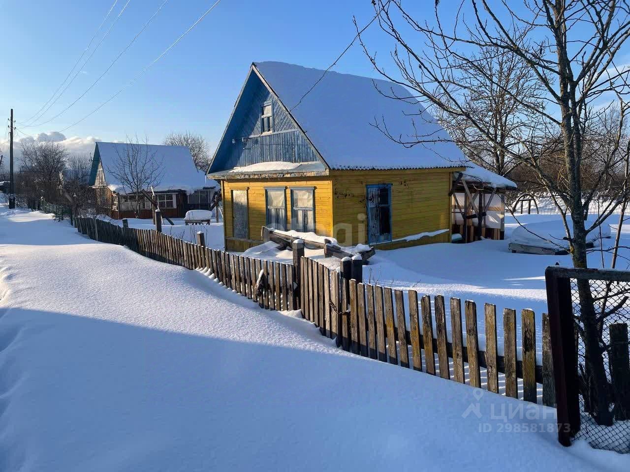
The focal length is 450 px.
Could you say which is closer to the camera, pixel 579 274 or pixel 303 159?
pixel 579 274

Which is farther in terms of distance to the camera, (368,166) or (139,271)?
(368,166)

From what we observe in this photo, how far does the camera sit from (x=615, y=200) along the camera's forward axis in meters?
3.87

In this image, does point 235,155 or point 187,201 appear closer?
point 235,155

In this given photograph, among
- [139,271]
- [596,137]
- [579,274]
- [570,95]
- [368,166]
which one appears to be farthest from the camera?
[368,166]

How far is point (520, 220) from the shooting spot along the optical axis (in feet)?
91.4

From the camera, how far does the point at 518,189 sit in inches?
903

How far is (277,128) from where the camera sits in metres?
14.7

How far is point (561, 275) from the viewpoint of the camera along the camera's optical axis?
2.88 meters

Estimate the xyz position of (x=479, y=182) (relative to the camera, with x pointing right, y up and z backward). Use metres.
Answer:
(6.41, 2.10, -17.48)

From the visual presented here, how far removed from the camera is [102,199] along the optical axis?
3781cm

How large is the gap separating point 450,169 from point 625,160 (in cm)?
1290

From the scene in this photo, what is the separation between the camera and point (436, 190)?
16266mm

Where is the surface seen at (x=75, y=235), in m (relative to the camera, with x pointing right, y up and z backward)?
(-10.19, 0.03, -19.06)

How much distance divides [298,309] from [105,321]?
2.43 metres

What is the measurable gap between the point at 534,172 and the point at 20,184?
75761 millimetres

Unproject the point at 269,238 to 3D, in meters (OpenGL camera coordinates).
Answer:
(-1.43, -0.09, -14.13)

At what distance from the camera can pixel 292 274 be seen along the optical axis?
6250 millimetres

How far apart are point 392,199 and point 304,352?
10.6m

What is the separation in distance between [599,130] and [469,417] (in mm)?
3398

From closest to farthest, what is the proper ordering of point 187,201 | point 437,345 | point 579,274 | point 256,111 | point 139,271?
point 579,274 → point 437,345 → point 139,271 → point 256,111 → point 187,201

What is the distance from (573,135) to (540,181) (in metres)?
0.52

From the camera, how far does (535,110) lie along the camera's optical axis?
3.39m
